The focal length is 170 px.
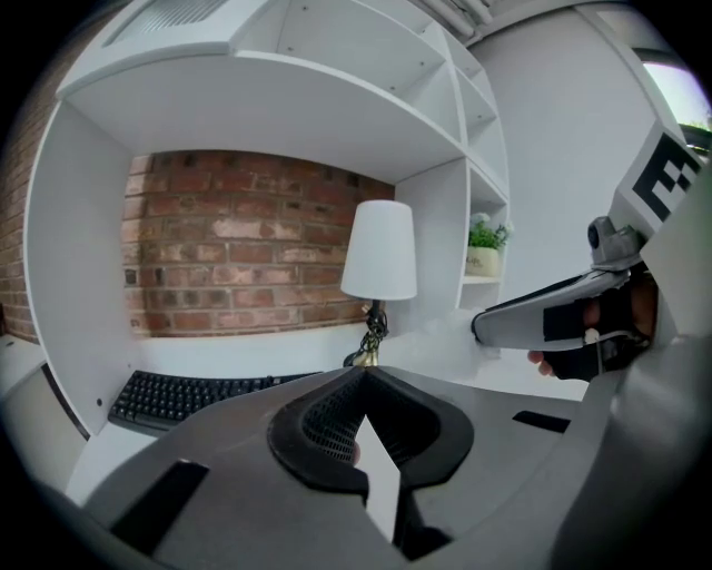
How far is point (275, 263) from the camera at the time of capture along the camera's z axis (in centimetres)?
40.7

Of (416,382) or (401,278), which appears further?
(401,278)

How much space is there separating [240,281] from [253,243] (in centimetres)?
10.0

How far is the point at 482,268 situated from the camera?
0.40 metres

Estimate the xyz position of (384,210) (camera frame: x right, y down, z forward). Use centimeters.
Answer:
(3.8, -12.4, 27.2)

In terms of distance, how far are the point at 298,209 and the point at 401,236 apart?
29.0cm

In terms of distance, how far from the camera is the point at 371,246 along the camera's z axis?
0.28m

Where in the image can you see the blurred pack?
(445, 328)

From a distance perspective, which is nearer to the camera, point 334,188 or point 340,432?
point 340,432

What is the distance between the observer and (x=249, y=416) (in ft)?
0.15

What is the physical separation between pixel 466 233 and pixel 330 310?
410 millimetres

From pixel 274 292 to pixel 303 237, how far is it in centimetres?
16.5

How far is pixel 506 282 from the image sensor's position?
16.82 inches

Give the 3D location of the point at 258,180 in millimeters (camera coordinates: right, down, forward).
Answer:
(-257, -258, 343)

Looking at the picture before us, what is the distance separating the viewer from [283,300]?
1.426 ft

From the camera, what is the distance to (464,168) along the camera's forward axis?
26.4 cm

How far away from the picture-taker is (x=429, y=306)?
0.36 m

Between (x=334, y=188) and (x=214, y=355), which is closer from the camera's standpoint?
(x=214, y=355)
